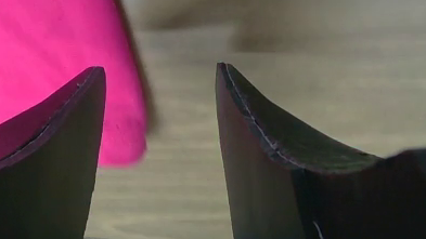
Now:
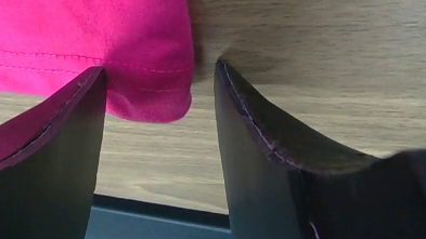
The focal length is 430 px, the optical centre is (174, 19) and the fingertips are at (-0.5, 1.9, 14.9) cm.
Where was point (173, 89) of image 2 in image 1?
[131, 136]
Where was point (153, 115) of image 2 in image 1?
[116, 159]
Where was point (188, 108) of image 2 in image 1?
[144, 154]
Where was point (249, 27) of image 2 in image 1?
[187, 91]
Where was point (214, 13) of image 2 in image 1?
[158, 82]
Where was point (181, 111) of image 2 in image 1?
[139, 156]
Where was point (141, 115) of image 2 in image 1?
[106, 158]
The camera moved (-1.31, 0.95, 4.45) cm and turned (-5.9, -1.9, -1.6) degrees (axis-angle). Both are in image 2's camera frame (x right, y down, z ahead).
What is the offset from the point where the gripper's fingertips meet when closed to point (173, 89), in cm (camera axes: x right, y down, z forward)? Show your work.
In image 1: (131, 136)
Lens distortion: small
Corrected for the turn = (131, 136) rotated by (5.9, 1.9, 1.6) degrees = (144, 88)
Parallax in x = 144 − 173 = -29 px
Pixels from centre = 144 − 174 = -30 px
Depth = (focal length × move right − pixels from centre × move ahead) / parallax = (430 × (-1.31) − (-30) × 4.45) / (-29) = (-563.3 − (-133.5)) / (-29) = -429.8 / (-29) = 14.8 cm
Right of the camera = (x − centre x) × depth / focal length = (173 − 174) × 14.8 / 430 = 0.0 cm
Down from the camera = (y − centre y) × depth / focal length = (89 − 19) × 14.8 / 430 = 2.4 cm
From the fingertips = (right, down, depth) − fingertips = (0.0, 2.4, 14.8) − (-0.5, 1.9, 14.9) = (0.5, 0.5, -0.1) cm
Is that point where the fingertips would close? yes
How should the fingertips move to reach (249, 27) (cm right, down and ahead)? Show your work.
In image 1: (187, 91)
Lens distortion: small
Corrected for the turn = (187, 91) rotated by (5.9, 1.9, 1.6) degrees = (200, 47)
Parallax in x = 200 − 249 = -49 px
Pixels from centre = 200 − 174 = 26 px
Depth = (focal length × move right − pixels from centre × move ahead) / parallax = (430 × (-1.31) − 26 × 4.45) / (-49) = (-563.3 − 115.7) / (-49) = -679 / (-49) = 13.9 cm
Right of the camera = (x − centre x) × depth / focal length = (249 − 174) × 13.9 / 430 = 2.4 cm
Down from the camera = (y − centre y) × depth / focal length = (27 − 19) × 13.9 / 430 = 0.3 cm
From the fingertips = (right, down, depth) − fingertips = (2.4, 0.3, 13.9) − (-0.5, 1.9, 14.9) = (2.9, -1.6, -1.0) cm
Is that point where the fingertips would close? maybe
